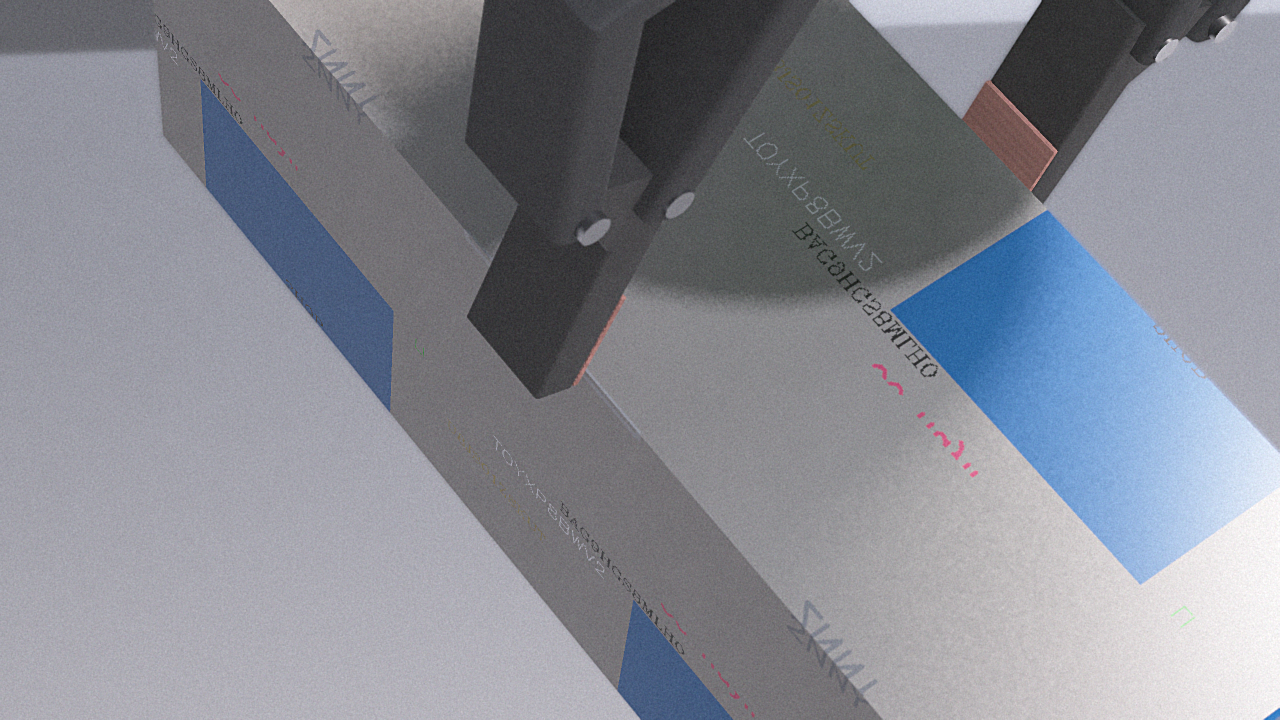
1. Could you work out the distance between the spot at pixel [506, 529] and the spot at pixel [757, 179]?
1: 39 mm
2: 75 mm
2: 75 mm
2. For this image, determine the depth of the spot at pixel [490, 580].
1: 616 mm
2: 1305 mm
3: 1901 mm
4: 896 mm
2: 1305 mm
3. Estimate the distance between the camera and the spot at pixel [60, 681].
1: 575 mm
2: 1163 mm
2: 1163 mm
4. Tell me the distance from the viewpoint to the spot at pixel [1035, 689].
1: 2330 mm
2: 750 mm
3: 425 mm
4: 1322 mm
3: 425 mm
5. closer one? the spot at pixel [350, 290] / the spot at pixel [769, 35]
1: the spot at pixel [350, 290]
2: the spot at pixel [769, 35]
2: the spot at pixel [769, 35]
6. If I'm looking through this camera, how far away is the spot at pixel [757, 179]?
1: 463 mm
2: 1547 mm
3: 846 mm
1: 463 mm
